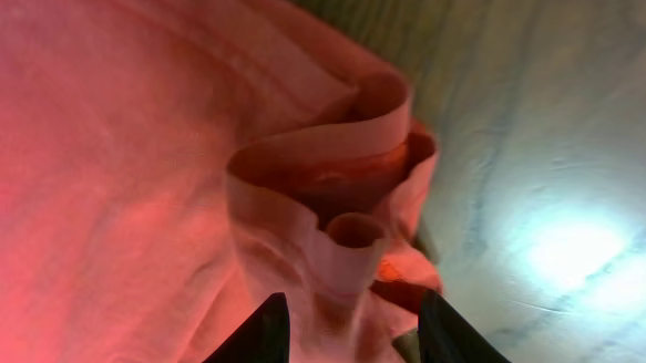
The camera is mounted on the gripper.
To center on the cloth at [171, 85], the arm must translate left.
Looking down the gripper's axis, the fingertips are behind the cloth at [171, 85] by 2 inches.
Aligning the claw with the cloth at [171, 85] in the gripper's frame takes 3 inches to the left and 2 inches up.
